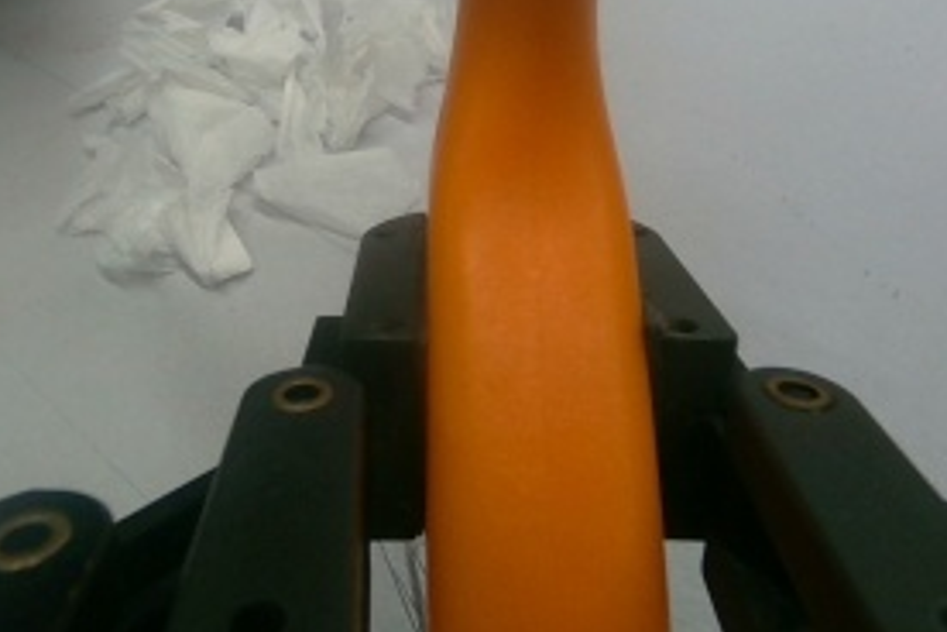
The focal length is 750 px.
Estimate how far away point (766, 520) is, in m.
0.062
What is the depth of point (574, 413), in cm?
7.2
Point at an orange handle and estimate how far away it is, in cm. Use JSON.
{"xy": [547, 571], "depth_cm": 6.5}
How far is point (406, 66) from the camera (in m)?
0.291
